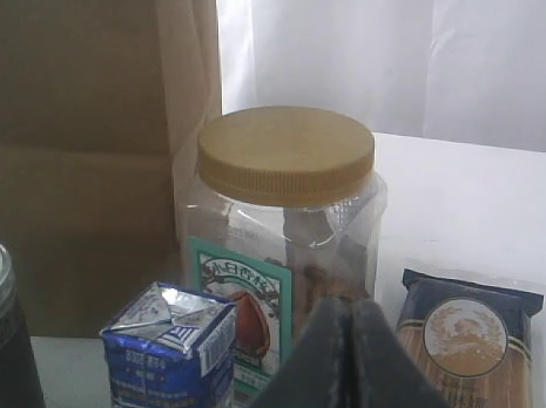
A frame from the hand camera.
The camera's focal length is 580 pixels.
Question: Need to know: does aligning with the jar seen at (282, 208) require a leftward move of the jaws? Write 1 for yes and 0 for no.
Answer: 1

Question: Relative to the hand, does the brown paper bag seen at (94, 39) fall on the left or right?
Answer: Left.

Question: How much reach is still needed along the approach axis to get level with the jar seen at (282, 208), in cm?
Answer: 16 cm.

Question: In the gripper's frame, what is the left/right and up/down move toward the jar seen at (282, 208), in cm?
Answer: 3 cm left, then 3 cm down.

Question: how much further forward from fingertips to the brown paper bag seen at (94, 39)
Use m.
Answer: 0.20 m.

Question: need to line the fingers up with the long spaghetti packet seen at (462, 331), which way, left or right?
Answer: Right.

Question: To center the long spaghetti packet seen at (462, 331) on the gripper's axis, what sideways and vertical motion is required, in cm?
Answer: 8 cm right, then 14 cm down.

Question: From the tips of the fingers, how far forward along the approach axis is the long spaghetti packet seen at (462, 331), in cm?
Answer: 22 cm.

